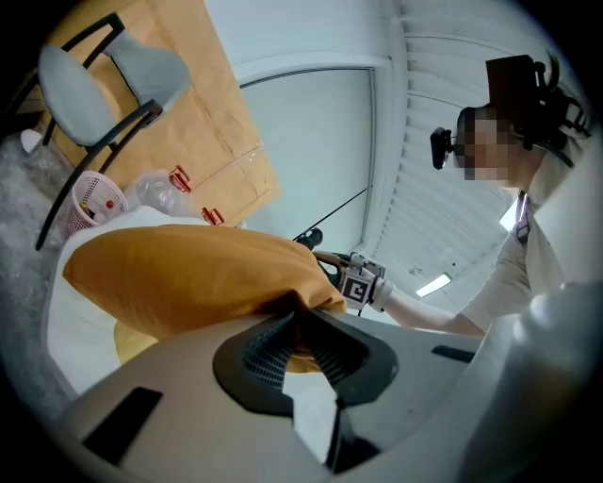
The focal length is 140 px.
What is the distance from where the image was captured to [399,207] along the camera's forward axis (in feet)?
7.581

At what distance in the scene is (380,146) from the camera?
163.0 centimetres

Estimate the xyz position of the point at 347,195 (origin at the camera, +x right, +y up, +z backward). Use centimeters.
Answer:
(71.8, 68.6, -208.0)

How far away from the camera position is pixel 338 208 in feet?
7.032

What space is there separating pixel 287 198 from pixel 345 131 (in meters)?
1.013

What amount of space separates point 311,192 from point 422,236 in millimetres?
2252

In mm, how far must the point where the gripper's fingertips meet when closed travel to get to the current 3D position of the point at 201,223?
593

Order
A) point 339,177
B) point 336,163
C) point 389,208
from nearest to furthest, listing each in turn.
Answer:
1. point 336,163
2. point 339,177
3. point 389,208

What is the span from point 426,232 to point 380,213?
950 mm

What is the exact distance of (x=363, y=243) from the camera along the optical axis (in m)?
3.628

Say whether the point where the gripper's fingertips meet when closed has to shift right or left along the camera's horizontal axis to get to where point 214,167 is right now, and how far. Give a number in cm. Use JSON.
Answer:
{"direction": "left", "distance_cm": 52.7}

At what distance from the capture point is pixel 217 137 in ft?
2.068

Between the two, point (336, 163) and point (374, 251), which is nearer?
point (336, 163)

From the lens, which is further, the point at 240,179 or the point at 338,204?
the point at 338,204

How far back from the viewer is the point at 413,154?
1516mm

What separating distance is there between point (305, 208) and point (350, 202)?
3.090 feet

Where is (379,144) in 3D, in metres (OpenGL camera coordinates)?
(1.095, 1.331, -1.617)

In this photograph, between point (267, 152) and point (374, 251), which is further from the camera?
point (374, 251)

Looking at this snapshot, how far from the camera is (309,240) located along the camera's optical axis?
4.284 ft

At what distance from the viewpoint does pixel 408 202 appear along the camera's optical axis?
208.6 cm

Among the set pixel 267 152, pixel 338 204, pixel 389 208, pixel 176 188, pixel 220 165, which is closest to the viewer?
pixel 176 188

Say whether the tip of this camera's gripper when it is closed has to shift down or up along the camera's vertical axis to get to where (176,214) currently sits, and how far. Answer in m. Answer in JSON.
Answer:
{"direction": "up", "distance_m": 0.171}

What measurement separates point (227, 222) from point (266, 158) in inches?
21.20

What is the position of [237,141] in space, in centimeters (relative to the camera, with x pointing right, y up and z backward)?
(-37.5, 59.0, -71.5)

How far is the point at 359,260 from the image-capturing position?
31.7 cm

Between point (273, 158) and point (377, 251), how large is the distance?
148.26 inches

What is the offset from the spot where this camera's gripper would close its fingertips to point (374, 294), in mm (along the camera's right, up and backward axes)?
(155, -67, -172)
